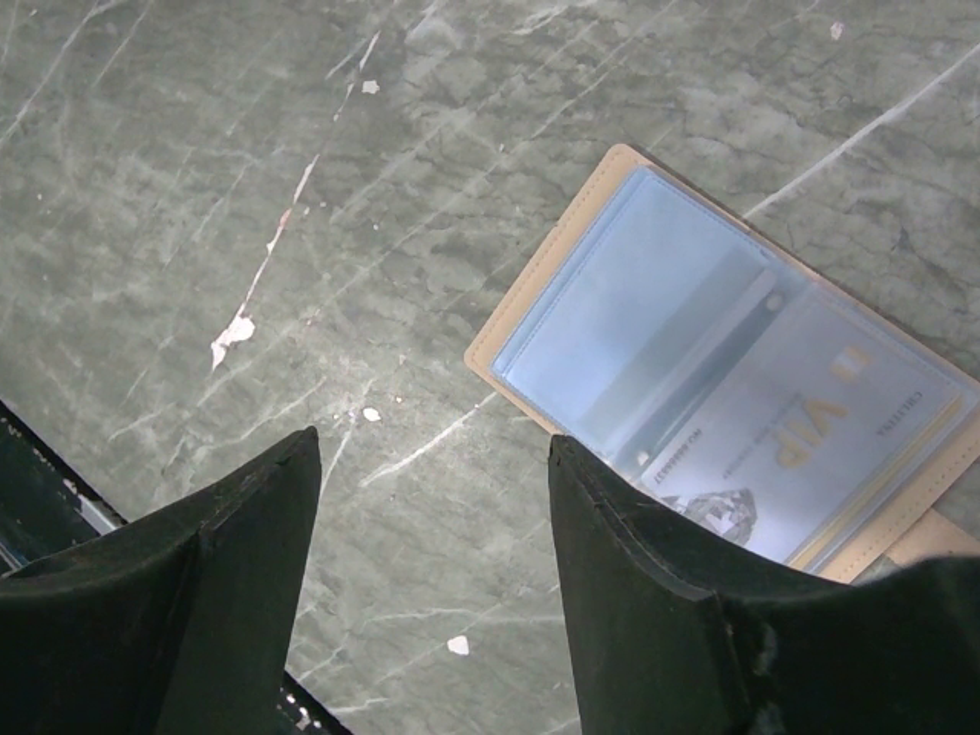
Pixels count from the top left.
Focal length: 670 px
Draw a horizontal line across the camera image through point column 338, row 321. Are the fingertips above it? No.
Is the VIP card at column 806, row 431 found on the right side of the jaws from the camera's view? Yes
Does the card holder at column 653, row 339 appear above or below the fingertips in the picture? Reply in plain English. The card holder at column 653, row 339 appears above the fingertips in the picture.
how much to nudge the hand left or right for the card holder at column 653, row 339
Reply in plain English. That's 7.7 cm right.
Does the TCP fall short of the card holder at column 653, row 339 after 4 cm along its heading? Yes
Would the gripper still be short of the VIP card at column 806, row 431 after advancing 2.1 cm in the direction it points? Yes
